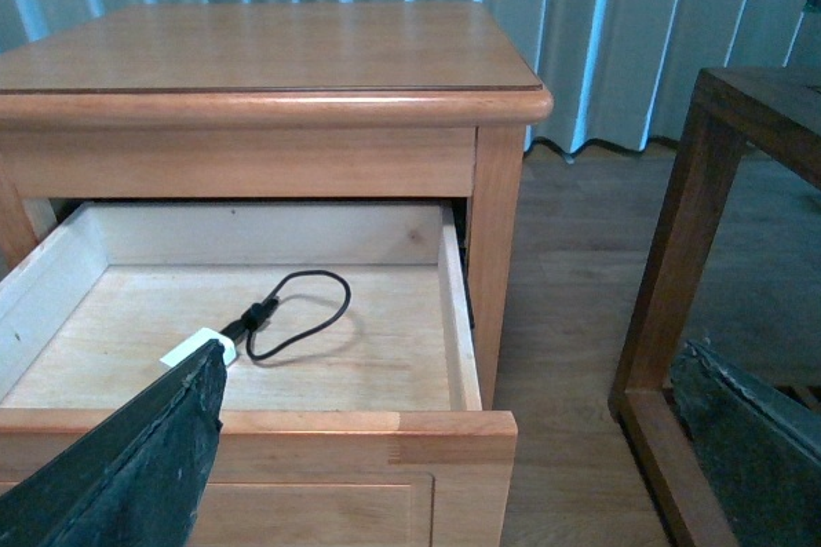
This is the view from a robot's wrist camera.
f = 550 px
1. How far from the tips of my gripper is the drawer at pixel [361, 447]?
Roughly 17.7 cm.
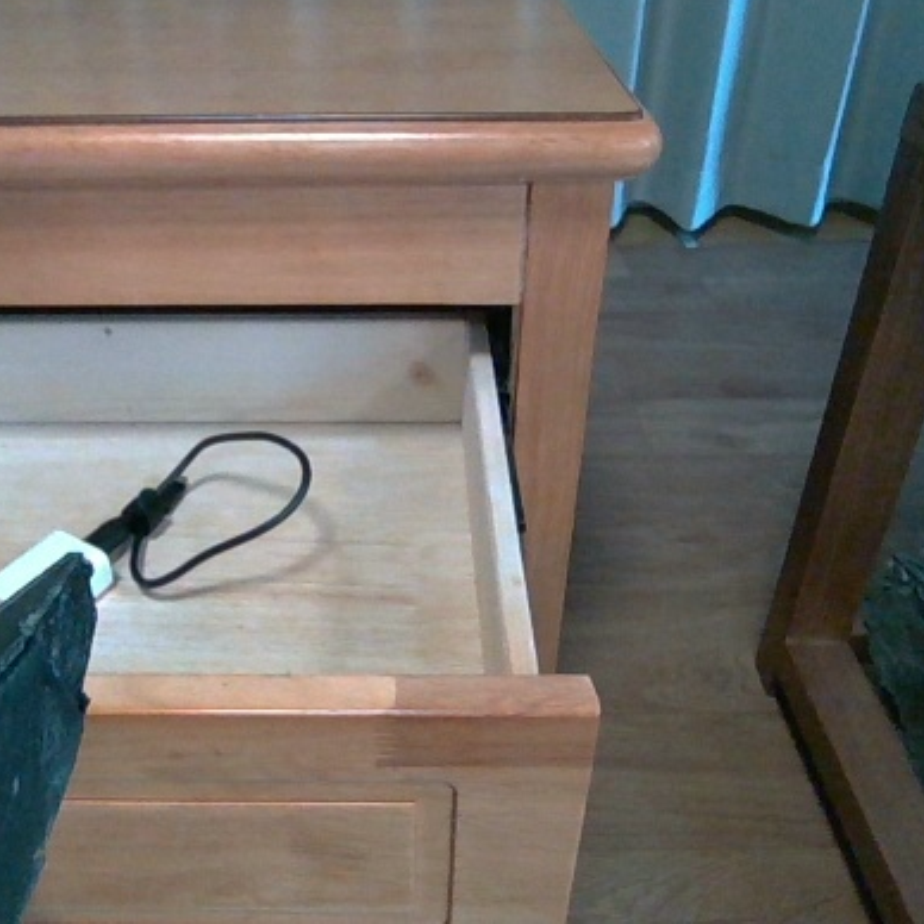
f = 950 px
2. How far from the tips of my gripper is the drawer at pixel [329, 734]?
Roughly 17.5 cm.
